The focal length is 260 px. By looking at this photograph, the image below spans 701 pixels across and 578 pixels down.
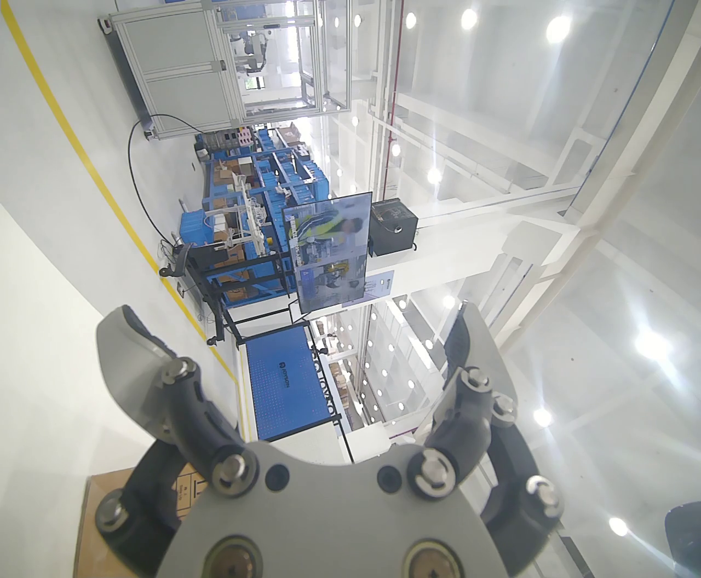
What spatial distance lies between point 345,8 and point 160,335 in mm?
3284

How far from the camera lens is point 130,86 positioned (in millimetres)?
2095

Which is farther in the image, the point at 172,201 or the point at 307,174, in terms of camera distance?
the point at 307,174

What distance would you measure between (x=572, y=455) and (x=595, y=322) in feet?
8.493

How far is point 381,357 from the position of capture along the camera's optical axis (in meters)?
6.750

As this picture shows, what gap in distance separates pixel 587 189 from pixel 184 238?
5719mm

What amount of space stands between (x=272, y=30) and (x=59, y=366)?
321.2 cm

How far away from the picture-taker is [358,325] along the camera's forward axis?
6.444 m

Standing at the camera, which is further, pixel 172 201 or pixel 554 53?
pixel 554 53

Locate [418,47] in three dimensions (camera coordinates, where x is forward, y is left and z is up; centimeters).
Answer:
(449.9, -150.4, 446.8)

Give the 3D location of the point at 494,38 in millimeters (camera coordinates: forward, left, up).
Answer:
(3715, -2473, 3967)

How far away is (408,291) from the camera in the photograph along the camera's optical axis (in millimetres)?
4185

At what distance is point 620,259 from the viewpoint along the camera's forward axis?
3.813m

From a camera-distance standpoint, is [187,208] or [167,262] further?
[187,208]

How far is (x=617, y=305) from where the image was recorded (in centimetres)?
388.1

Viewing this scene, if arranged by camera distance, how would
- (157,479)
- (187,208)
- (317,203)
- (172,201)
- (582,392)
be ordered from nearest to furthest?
(157,479) < (317,203) < (172,201) < (187,208) < (582,392)

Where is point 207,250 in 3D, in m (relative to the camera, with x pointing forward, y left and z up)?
(2.417, 1.191, 0.399)

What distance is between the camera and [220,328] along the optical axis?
9.213ft

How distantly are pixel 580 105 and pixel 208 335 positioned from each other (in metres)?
6.005

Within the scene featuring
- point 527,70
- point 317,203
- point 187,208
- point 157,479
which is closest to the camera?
point 157,479

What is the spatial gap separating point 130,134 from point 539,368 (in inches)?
280.24

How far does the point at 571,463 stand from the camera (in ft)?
15.009

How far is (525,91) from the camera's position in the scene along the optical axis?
377.6cm
